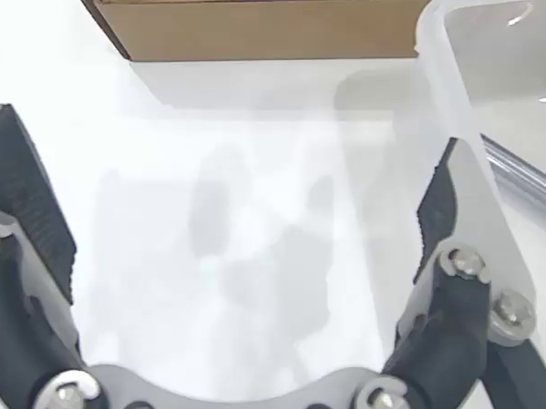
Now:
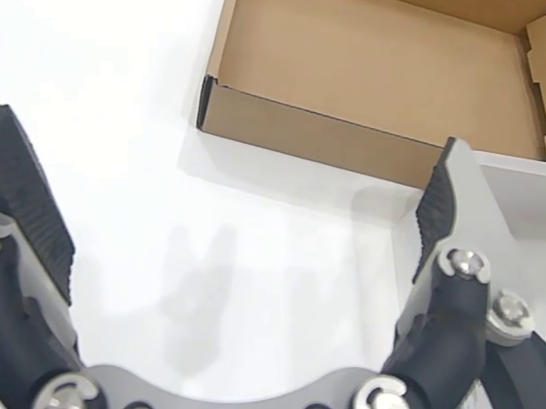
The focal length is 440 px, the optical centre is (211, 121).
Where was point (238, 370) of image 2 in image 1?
[216, 329]
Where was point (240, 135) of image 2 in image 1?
[175, 54]
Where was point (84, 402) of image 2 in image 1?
on the gripper
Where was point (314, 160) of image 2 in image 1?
[276, 58]
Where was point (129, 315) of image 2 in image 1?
[86, 291]
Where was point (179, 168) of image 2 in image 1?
[116, 111]
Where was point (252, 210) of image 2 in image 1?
[208, 139]
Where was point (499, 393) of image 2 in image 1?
on the gripper
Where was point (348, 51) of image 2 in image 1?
out of view
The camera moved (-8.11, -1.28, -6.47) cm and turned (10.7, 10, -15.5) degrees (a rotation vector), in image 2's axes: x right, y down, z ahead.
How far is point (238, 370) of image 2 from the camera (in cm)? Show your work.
In image 1: (216, 329)
Lens distortion: small
With the camera's turn undone = (216, 329) rotated by (-10.7, -10, 15.5) degrees = (59, 429)
Disparity in x = 59 - 238 = -179 px
Pixels from centre = 59 - 211 = -152 px
Depth = (focal length · move right - pixels from centre · move ahead) / disparity = (440 · (-8.11) - (-152) · (-6.47)) / (-179) = (-3568.4 - 983.44) / (-179) = -4551.84 / (-179) = 25.4 cm
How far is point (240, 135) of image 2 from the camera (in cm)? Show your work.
In image 1: (175, 54)
Lens distortion: small
With the camera's turn undone = (175, 54) rotated by (-10.7, -10, 15.5) degrees = (106, 117)
Disparity in x = 106 - 240 = -134 px
Pixels from centre = 106 - 211 = -105 px
Depth = (focal length · move right - pixels from centre · move ahead) / disparity = (440 · (-8.11) - (-105) · (-6.47)) / (-134) = (-3568.4 - 679.35) / (-134) = -4247.75 / (-134) = 31.7 cm
